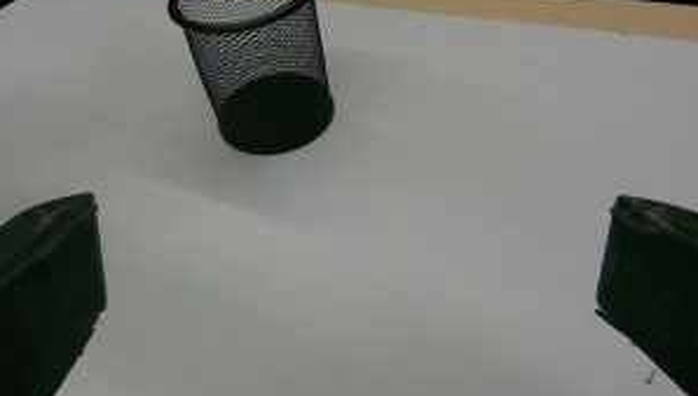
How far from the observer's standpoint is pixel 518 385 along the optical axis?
227 millimetres

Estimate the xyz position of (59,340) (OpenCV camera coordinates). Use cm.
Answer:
(-4.1, 2.0, 6.9)

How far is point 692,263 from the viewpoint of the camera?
0.075 meters

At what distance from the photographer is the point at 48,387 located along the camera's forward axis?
66 mm

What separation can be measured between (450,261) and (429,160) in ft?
0.242

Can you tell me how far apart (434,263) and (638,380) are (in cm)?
9.7

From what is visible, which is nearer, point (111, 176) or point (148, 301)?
point (148, 301)

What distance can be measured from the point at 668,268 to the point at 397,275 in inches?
7.51

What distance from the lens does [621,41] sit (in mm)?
376

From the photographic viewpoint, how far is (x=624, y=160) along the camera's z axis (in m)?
0.305

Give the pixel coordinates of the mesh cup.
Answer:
(256, 55)

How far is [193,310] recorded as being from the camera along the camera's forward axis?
0.855ft

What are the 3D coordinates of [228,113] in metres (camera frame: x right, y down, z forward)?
(-0.076, -0.053, 0.312)

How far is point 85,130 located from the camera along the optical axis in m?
0.369

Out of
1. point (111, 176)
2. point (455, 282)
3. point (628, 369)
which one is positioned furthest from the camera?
point (111, 176)

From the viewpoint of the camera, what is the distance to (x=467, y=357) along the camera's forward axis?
9.29 inches

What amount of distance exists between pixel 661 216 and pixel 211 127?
0.317 meters

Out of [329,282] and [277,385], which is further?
[329,282]
